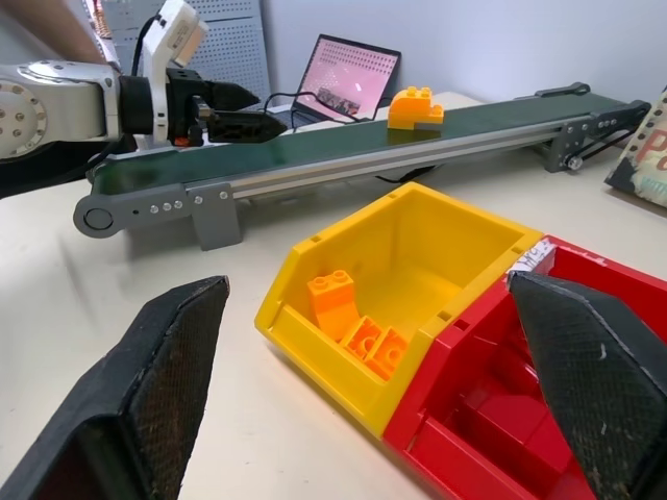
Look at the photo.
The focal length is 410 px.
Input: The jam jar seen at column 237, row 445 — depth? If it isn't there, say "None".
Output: None
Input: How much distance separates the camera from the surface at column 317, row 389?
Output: 279 mm.
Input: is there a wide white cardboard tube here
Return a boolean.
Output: False
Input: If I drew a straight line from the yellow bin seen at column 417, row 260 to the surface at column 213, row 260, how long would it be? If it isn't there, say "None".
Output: 194 mm.
